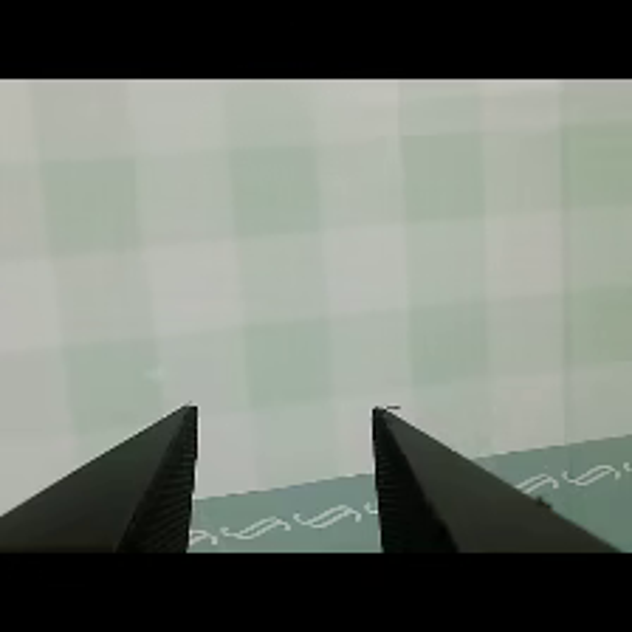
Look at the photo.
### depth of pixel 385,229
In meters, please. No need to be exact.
0.31 meters

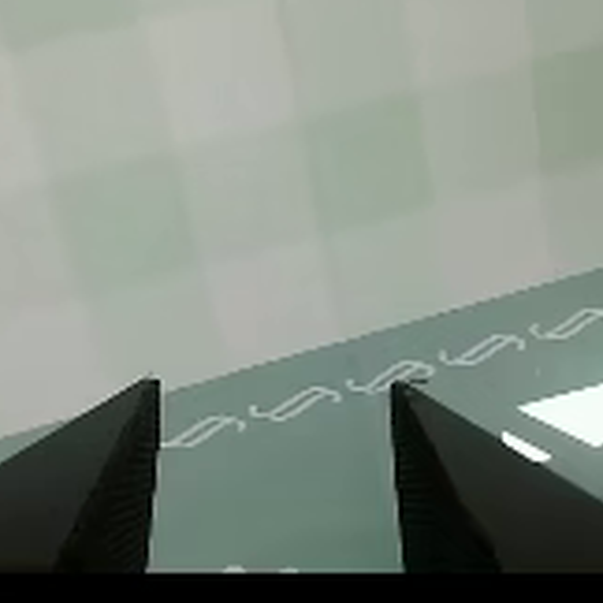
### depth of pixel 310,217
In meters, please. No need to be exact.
0.29 meters

